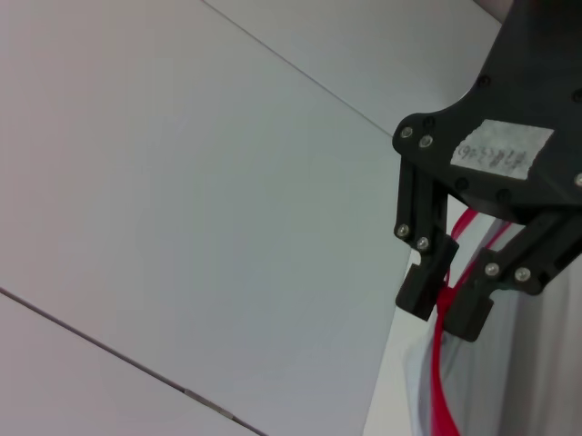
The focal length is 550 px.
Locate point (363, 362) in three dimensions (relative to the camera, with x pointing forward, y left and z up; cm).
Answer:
(50.5, -7.1, -13.0)

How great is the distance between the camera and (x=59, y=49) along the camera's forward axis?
0.50 m

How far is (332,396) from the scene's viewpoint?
1.553 feet

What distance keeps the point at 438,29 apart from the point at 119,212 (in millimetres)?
588

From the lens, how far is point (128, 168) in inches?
19.02

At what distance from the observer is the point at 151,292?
17.41 inches

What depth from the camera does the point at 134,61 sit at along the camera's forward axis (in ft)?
1.77

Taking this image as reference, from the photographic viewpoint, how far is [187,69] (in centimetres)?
56.8

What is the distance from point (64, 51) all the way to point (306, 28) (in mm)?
307

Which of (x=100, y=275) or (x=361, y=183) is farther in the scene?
(x=361, y=183)

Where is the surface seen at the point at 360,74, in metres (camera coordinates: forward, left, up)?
(0.702, -0.095, 0.185)

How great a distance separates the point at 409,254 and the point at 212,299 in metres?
0.24

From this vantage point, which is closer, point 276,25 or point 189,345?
point 189,345

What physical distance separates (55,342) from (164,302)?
0.277 ft

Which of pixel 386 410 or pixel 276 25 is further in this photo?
pixel 276 25

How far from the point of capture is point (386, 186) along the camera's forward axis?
629mm

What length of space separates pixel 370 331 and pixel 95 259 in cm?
25.7

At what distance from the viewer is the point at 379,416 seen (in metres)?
0.48

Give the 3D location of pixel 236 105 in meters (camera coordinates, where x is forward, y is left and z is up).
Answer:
(0.580, 0.050, 0.120)

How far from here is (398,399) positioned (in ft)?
1.60

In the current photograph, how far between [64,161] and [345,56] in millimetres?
390
